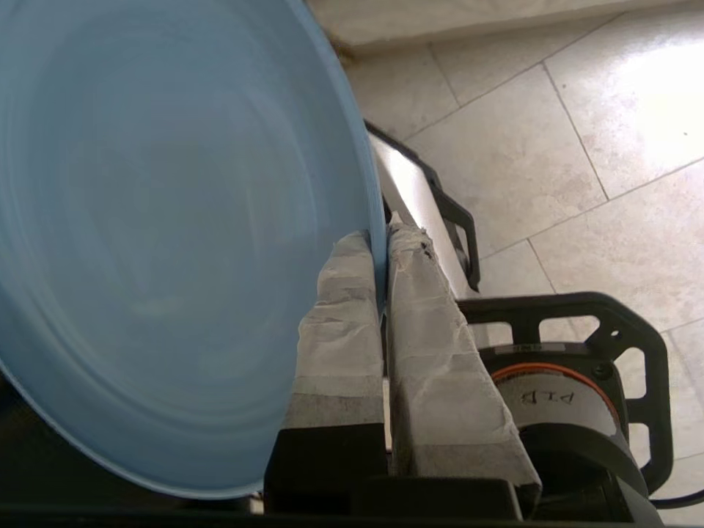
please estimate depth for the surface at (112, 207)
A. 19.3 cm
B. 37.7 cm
A. 19.3 cm

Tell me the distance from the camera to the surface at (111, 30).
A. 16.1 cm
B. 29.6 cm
A. 16.1 cm

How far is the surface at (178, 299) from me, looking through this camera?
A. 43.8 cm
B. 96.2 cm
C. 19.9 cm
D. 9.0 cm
C. 19.9 cm

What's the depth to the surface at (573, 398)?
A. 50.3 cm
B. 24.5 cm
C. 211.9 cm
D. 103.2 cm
B. 24.5 cm

